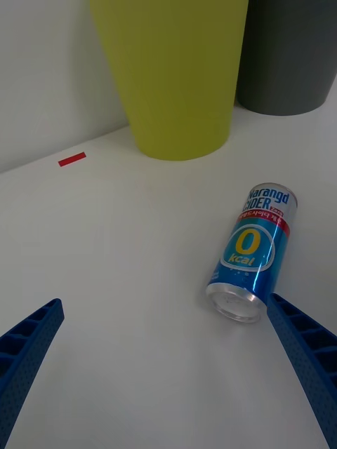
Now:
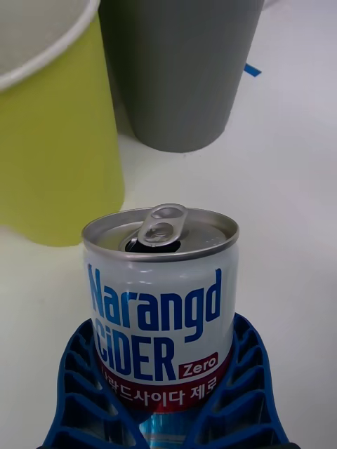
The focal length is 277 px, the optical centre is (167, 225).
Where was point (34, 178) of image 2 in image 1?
[187, 54]
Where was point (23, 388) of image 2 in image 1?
[127, 237]
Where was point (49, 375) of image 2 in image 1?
[150, 233]
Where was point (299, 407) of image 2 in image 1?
out of view
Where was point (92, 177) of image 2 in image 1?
[220, 81]
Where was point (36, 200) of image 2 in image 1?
[179, 83]
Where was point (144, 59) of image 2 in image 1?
[272, 13]
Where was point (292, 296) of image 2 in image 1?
out of view
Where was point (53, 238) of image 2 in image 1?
[170, 145]
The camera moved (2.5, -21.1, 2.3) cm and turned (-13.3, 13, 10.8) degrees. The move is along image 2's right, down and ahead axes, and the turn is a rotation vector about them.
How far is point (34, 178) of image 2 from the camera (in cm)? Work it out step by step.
Match in image 1: (187, 54)
Lens distortion: small
With the camera's turn undone = (187, 54) rotated by (13.3, -13, -10.8) degrees = (74, -52)
Shift in y = -52 - 178 = -230 px
Pixels from centre = -52 - 225 = -277 px
Depth = (focal length * move down - pixels from centre * move ahead) / shift = (277 * (-21.1) - (-277) * 2.3) / (-230) = (-5844.7 - (-637.1)) / (-230) = -5207.6 / (-230) = 22.6 cm
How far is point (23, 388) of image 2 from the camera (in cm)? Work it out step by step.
Match in image 1: (127, 237)
Lens distortion: small
With the camera's turn undone = (127, 237) rotated by (13.3, -13, -10.8) degrees = (55, 185)
Shift in y = 185 - 388 = -203 px
Pixels from centre = 185 - 225 = -40 px
Depth = (focal length * move down - pixels from centre * move ahead) / shift = (277 * (-21.1) - (-40) * 2.3) / (-203) = (-5844.7 - (-92)) / (-203) = -5752.7 / (-203) = 28.3 cm
